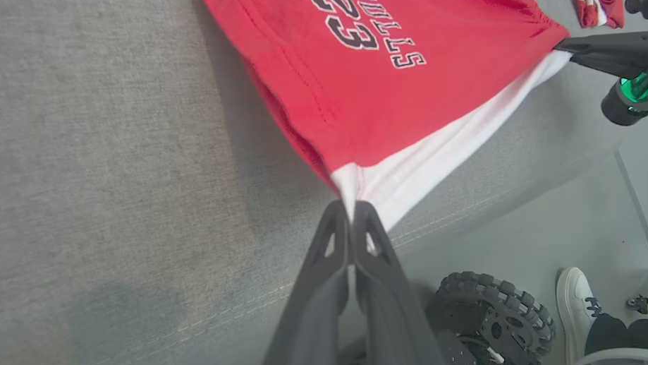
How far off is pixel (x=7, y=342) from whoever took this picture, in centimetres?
12.5 cm

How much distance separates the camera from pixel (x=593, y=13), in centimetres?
37.5 cm

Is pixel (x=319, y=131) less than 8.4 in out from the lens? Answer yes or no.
Yes

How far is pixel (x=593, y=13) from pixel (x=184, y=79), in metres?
0.460 m

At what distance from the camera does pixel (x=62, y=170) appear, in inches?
5.6 in

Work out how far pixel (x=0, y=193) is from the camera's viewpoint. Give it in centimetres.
13.0 cm

